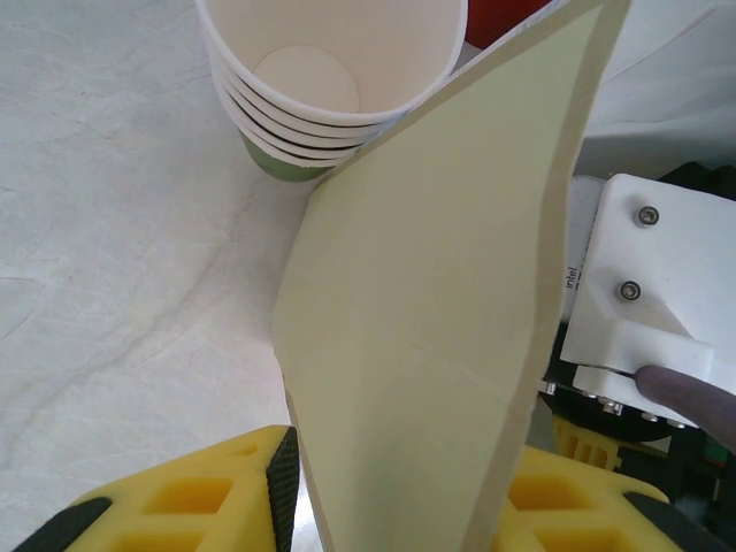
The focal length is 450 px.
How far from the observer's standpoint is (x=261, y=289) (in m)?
0.305

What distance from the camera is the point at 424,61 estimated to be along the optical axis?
0.584 ft

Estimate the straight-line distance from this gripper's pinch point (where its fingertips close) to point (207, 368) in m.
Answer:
0.230

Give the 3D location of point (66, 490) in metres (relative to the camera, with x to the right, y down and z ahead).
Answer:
(-0.184, 0.132, 0.278)

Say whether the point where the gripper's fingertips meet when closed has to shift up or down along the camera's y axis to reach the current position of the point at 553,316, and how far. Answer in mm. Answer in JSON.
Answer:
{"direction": "up", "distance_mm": 30}

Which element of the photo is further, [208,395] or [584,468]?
[208,395]

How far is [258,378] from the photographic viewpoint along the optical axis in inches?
12.02

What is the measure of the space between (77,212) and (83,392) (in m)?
0.112

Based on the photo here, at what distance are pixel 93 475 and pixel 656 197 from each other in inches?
13.06

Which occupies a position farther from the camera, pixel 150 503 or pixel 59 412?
pixel 59 412

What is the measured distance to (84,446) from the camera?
11.01 inches

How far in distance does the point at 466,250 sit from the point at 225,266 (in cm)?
25.0

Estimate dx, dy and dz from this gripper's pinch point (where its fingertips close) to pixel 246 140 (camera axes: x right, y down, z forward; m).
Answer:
(-0.067, -0.114, 0.166)

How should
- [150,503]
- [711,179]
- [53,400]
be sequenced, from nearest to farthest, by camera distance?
[150,503]
[711,179]
[53,400]

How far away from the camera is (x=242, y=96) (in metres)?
0.161

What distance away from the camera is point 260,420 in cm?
30.6

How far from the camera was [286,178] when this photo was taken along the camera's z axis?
0.290 m

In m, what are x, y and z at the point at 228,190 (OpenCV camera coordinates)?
(-0.088, -0.058, 0.298)

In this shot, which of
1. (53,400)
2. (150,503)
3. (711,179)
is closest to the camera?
(150,503)

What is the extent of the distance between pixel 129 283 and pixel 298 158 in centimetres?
15.9

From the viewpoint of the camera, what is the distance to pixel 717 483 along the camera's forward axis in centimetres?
13.5

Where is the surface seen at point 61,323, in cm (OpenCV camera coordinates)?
(-18.5, 2.8, 27.5)

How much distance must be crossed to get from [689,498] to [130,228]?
303 millimetres

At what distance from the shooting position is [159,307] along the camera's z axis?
289 millimetres

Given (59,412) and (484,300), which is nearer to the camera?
(484,300)

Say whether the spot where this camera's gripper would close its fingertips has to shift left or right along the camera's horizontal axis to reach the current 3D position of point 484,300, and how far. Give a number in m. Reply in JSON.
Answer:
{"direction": "right", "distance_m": 0.017}

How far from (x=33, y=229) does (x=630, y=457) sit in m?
0.327
